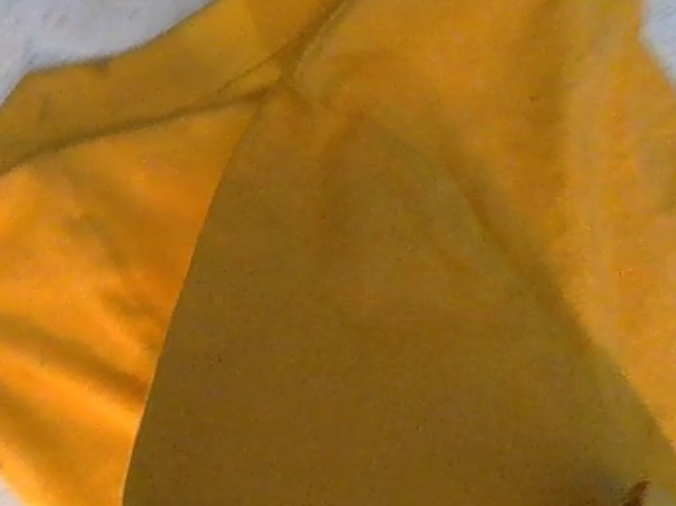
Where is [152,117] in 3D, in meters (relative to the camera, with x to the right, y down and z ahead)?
(-0.050, -0.036, 0.201)

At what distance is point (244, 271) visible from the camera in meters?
0.196

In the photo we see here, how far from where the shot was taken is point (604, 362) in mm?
241

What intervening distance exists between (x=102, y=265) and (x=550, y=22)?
14.7 centimetres

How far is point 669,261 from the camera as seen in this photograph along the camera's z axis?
25.2 cm

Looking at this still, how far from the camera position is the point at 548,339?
229 mm

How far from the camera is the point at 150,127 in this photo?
0.195 m

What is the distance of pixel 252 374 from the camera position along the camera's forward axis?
0.183 m

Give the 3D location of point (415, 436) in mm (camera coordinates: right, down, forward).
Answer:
(19, 47, 194)

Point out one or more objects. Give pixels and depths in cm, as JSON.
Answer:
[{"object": "orange t-shirt", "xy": [380, 310], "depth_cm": 20.7}]

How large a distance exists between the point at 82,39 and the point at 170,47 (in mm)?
24

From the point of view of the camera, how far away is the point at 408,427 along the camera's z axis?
0.639ft

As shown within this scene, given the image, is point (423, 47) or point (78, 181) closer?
point (78, 181)

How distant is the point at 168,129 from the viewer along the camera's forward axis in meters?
0.197

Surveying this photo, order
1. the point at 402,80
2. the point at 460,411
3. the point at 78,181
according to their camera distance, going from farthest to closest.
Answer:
the point at 402,80
the point at 460,411
the point at 78,181

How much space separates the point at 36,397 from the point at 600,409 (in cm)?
16.0

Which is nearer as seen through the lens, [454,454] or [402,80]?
[454,454]

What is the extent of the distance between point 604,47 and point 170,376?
0.161 meters
